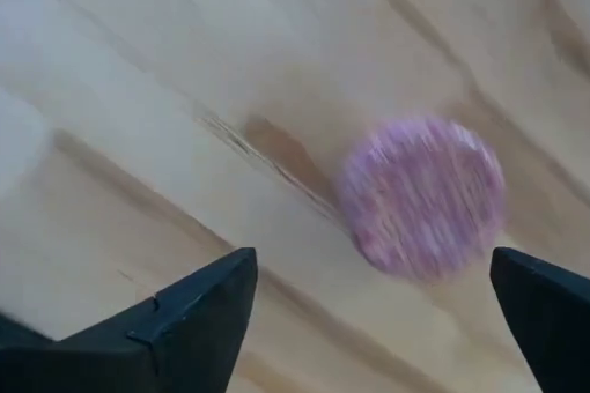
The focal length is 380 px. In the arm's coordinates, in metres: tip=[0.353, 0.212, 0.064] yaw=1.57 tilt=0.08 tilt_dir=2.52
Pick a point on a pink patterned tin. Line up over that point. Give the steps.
Pink patterned tin: pixel (423, 212)
Going straight down, the gripper lands at: (371, 224)
Offset right in the picture ~ 0.019 m
Offset up in the picture ~ 0.005 m
Picture right, in the arm's axes = (cos(yaw), sin(yaw)) = (cos(1.57), sin(1.57)) = (0.001, 1.000)
Picture up, in the arm's axes = (-sin(yaw), cos(yaw)) = (-1.000, 0.001)
Move = offset right * picture right + offset up * picture up = 0.019 * (0.001, 1.000) + 0.005 * (-1.000, 0.001) = (-0.005, 0.019) m
New position = tip + move = (0.353, 0.212) + (-0.005, 0.019) = (0.348, 0.231) m
Length of the move = sqrt((-0.005)**2 + 0.019**2) = 0.01965 m
Lined up before moving (within 0.02 m)? 0.01965 < 0.02, so yes
